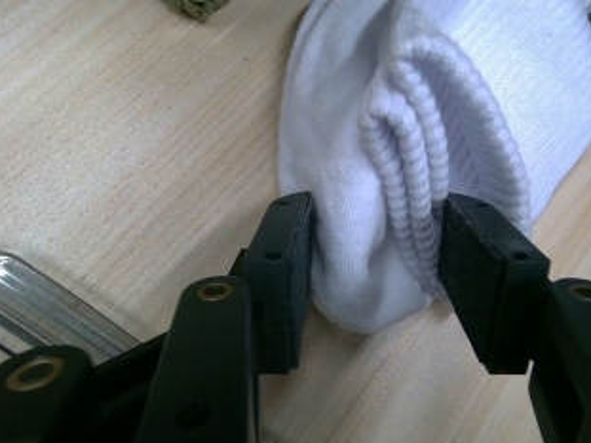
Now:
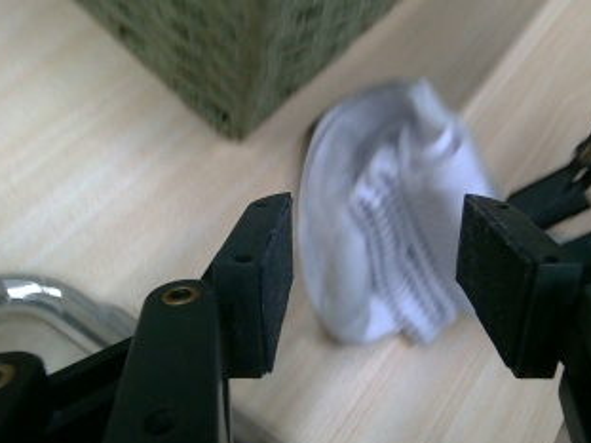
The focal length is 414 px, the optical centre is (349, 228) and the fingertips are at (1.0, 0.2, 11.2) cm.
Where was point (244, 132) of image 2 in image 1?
[207, 6]
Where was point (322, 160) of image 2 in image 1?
[313, 59]
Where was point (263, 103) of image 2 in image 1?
out of view
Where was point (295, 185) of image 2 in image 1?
[277, 92]
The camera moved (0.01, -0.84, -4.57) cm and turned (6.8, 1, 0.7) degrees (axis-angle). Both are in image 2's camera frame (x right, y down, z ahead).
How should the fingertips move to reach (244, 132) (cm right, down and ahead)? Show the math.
In image 1: (207, 6)
Lens distortion: small
With the camera's turn undone = (207, 6) rotated by (-6.8, -1, -0.7) degrees = (204, 66)
Shift in y = 66 - 132 = -66 px
Pixels from centre = 66 - 228 = -162 px
Depth = (focal length × move down - pixels from centre × move ahead) / shift = (414 × (-0.84) - (-162) × (-4.57)) / (-66) = (-347.76 - 740.34) / (-66) = -1088.1 / (-66) = 16.5 cm
Right of the camera = (x - centre x) × depth / focal length = (244 - 349) × 16.5 / 414 = -4.2 cm
Down from the camera = (y - centre y) × depth / focal length = (132 - 228) × 16.5 / 414 = -3.8 cm
Offset = (right, down, depth) - fingertips = (-4.2, -3.8, 16.5) - (1.0, 0.2, 11.2) = (-5.2, -4.0, 5.3) cm
Is that point where the fingertips would close? no
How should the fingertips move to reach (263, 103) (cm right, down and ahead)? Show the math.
In image 1: out of view, so can't triangulate
Depth by eye ≈ 15.4 cm
Right of the camera = (x - centre x) × depth / focal length = (263 - 349) × 15.4 / 414 = -3.2 cm
Down from the camera = (y - centre y) × depth / focal length = (103 - 228) × 15.4 / 414 = -4.6 cm
Offset = (right, down, depth) - fingertips = (-3.2, -4.6, 15.4) - (1.0, 0.2, 11.2) = (-4.2, -4.8, 4.2) cm
Is that point where the fingertips would close? no
